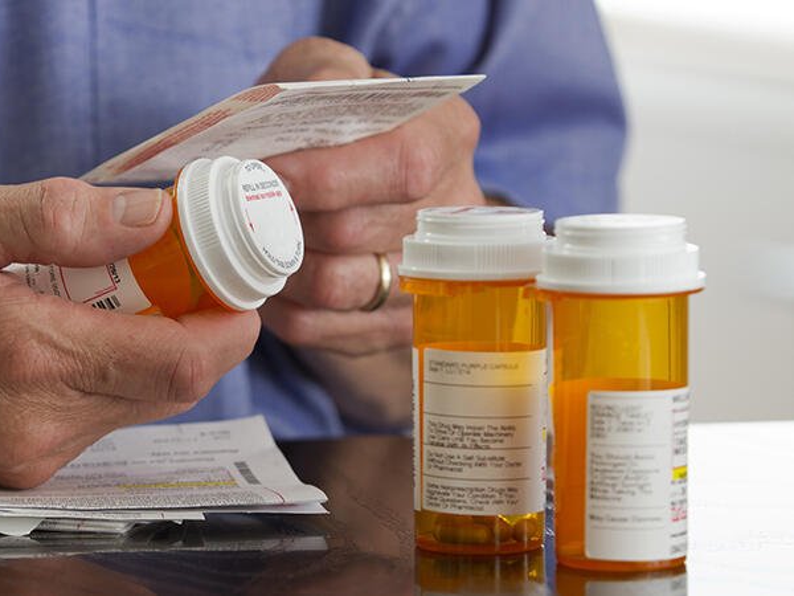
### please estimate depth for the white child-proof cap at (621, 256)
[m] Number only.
0.49

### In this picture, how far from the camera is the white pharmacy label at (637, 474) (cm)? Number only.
50

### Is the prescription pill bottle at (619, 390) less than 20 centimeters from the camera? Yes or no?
no

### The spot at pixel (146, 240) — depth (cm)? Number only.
53

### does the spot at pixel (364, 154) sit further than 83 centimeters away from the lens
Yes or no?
no

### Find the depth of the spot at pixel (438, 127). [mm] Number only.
692

